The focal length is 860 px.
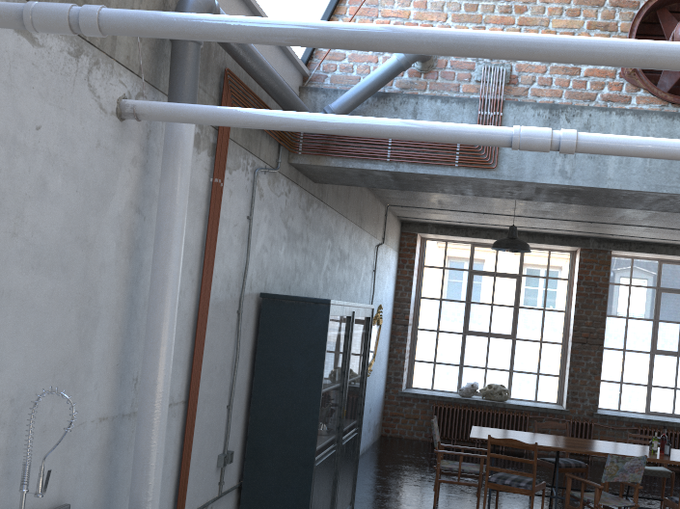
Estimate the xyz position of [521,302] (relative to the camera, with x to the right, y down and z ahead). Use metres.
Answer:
(3.40, 0.89, 15.83)

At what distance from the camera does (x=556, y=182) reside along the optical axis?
6936 millimetres

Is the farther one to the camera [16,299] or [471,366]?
[471,366]

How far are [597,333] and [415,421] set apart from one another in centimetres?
360

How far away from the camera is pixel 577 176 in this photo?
22.7 feet

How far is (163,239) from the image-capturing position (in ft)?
14.3

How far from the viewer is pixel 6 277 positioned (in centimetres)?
341

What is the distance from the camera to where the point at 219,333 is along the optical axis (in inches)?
236

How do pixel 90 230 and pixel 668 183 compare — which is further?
pixel 668 183

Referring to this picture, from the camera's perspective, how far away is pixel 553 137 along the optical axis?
382 cm

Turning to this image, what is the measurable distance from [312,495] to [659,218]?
23.3 feet

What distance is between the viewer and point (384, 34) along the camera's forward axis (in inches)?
106

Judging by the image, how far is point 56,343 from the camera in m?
3.83

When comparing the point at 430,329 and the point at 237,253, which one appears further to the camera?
the point at 430,329

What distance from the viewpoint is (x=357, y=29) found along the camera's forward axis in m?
2.70

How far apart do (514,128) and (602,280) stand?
11682mm

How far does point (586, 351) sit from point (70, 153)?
12474 mm

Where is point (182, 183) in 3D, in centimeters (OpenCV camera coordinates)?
(-79, -36, 441)

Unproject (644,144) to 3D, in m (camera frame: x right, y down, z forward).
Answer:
(1.36, -0.49, 3.74)

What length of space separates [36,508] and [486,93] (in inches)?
190

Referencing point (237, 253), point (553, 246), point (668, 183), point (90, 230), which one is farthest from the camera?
point (553, 246)

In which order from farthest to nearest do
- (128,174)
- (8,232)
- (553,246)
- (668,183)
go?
(553,246) > (668,183) > (128,174) > (8,232)

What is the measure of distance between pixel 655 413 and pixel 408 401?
178 inches
